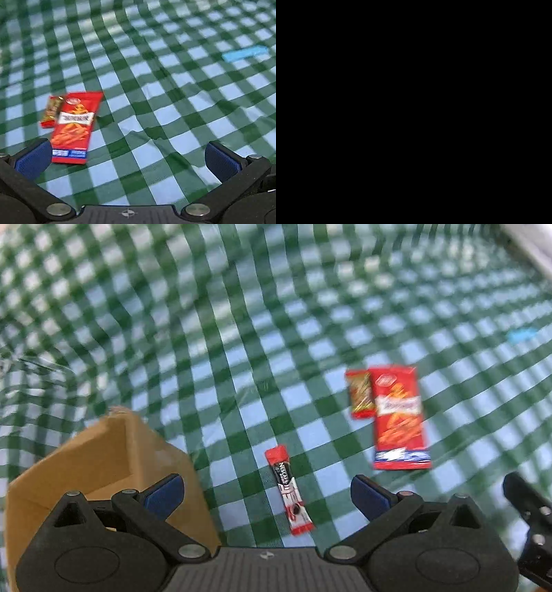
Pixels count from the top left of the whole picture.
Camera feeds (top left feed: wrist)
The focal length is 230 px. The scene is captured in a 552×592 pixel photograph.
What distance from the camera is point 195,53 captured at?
42.7 centimetres

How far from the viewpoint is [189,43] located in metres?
0.45

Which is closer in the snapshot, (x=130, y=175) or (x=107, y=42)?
(x=130, y=175)

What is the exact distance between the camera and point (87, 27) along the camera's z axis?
52.7cm

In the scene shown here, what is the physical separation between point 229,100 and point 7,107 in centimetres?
37.9

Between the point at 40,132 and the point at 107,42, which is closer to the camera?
the point at 40,132

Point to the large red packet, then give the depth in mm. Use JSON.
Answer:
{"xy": [76, 127], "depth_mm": 332}

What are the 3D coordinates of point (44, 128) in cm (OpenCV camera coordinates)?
(-14.3, 2.9, 34.4)

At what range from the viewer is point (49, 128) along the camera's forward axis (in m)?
0.34

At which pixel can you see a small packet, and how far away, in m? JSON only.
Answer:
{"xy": [50, 116], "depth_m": 0.354}

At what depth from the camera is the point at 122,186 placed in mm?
268

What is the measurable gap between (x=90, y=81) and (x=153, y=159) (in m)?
0.19

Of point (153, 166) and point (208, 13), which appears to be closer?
point (153, 166)

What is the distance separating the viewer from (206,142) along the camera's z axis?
11.53 inches

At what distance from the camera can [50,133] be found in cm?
33.6

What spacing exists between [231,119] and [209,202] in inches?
10.70

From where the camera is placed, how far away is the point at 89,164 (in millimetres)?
294

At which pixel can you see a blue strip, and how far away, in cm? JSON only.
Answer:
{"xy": [244, 54], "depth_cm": 40.9}

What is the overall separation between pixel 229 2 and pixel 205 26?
149 mm

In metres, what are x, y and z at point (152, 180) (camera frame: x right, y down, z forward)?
(0.017, 0.081, 0.268)
